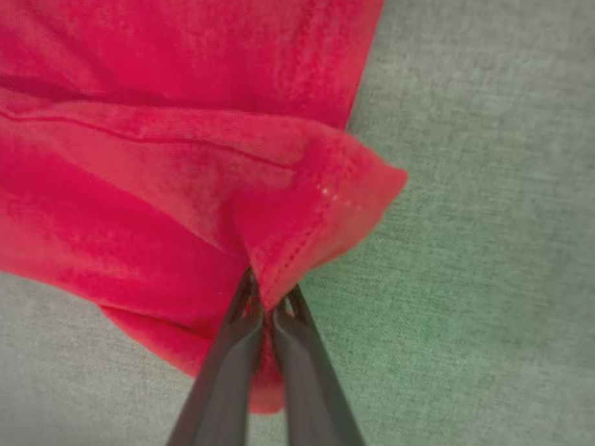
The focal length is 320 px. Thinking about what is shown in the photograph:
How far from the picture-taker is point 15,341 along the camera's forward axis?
0.125 meters

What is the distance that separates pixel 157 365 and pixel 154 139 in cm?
8.5

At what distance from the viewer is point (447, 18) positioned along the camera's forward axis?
8.6 centimetres

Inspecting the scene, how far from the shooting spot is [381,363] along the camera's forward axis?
0.109 meters

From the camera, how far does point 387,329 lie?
0.106 metres

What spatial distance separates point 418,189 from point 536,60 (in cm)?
4.4

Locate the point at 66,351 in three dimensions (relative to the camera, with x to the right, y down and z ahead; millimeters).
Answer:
(-96, 54, 123)

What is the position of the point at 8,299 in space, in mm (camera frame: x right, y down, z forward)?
(-120, 32, 119)

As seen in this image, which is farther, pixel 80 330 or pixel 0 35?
pixel 80 330

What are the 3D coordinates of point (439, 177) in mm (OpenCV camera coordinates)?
(40, -13, 95)

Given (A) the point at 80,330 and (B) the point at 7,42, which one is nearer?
(B) the point at 7,42

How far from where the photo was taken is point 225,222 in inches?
3.69

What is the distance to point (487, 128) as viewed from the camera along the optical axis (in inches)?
3.58

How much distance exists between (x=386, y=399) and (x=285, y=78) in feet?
0.352

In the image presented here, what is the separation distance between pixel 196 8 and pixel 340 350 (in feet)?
0.362

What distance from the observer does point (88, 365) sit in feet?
0.404

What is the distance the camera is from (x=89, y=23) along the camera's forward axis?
3.27 inches

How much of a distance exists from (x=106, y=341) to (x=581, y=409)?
0.544 feet

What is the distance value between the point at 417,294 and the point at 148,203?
8.9 cm

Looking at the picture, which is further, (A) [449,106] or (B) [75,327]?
(B) [75,327]

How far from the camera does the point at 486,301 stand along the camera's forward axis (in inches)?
4.01
